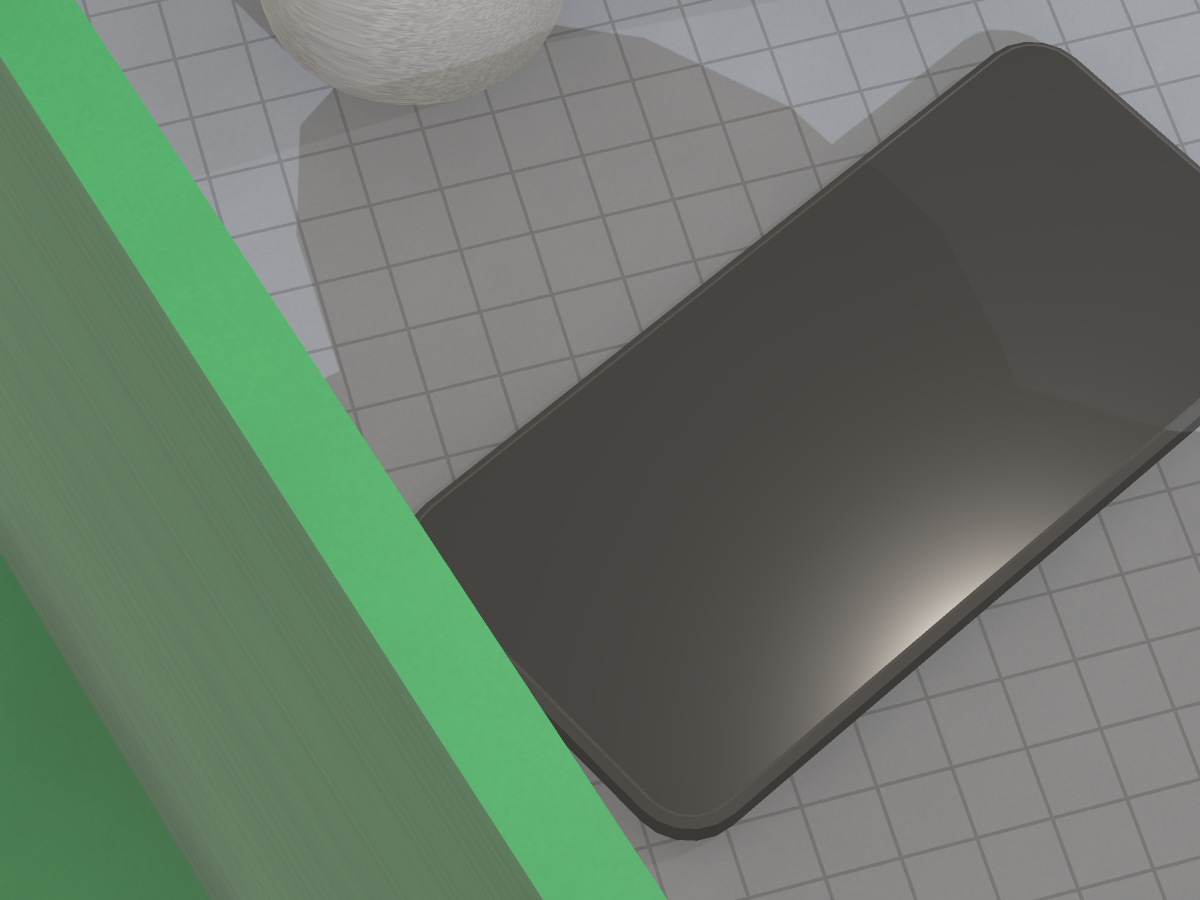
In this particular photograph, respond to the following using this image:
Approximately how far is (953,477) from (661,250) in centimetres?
7.0

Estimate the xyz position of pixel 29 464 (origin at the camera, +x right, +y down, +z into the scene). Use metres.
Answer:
(-0.086, 0.002, 0.621)

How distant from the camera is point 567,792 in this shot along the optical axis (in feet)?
1.459

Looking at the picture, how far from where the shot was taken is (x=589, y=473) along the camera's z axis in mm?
702

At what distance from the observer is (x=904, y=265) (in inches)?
28.46

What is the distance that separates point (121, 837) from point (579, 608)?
0.085 m

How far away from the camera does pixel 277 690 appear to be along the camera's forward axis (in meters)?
0.523

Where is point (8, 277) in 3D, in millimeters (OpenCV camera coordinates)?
(-80, -23, 557)

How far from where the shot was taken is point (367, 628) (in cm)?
45.4

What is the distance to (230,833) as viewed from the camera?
616mm

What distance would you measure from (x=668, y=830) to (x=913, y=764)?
0.044 meters

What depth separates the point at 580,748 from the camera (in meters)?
0.680

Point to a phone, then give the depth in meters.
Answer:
(843,441), 0.706 meters

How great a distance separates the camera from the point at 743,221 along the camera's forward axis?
0.736m

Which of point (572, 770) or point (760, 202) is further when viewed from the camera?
point (760, 202)

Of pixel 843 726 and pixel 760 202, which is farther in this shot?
pixel 760 202

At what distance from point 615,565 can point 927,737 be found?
0.060 m

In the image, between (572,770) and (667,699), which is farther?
(667,699)
